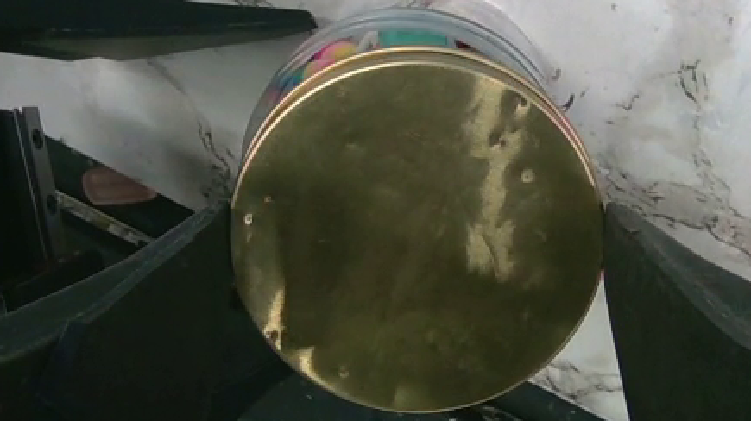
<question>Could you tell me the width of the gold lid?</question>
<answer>~7.8 centimeters</answer>
